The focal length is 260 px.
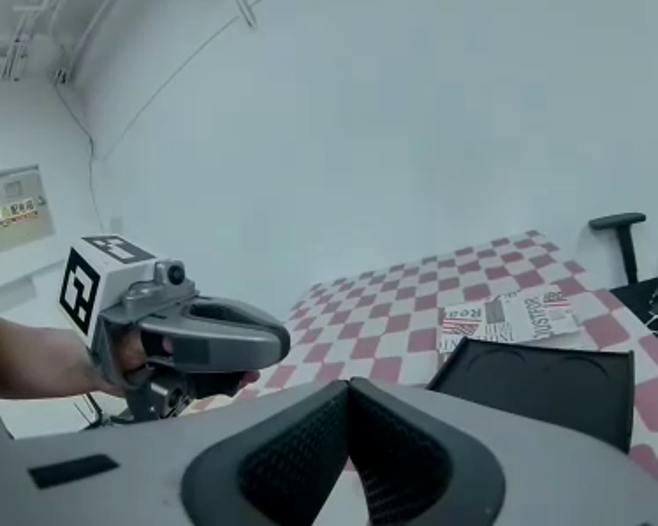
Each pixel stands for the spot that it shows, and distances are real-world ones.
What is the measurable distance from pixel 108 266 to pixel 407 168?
0.975 metres

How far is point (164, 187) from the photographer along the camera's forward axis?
4.876 feet

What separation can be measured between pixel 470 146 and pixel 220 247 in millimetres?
1318

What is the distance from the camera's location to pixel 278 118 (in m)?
1.067

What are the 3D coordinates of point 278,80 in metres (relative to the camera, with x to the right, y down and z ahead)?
(-0.231, -0.794, 1.008)

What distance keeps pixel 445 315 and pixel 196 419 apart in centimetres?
56.2

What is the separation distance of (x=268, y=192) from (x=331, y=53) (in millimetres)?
666

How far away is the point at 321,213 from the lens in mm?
1142

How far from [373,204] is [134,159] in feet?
5.472

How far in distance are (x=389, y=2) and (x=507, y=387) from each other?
4.108ft

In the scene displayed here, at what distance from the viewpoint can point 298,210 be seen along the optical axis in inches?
46.42

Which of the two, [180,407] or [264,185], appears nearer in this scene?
[180,407]

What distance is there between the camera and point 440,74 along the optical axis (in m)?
0.779

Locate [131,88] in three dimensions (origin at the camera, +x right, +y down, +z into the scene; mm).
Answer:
(-1370, -1151, 1377)

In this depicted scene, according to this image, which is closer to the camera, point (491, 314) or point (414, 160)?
point (491, 314)

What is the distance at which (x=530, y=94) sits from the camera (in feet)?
2.238

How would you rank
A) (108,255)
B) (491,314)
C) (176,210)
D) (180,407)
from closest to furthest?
1. (108,255)
2. (180,407)
3. (491,314)
4. (176,210)

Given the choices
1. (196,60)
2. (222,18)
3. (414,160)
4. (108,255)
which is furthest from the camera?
(196,60)

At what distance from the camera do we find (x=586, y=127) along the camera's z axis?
0.634 metres

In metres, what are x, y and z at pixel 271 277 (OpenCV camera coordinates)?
(-0.297, 0.074, 1.370)

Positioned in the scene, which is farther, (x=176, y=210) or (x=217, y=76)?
(x=176, y=210)

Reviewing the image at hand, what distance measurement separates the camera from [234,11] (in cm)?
96.5

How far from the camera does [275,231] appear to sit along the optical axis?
1.264m
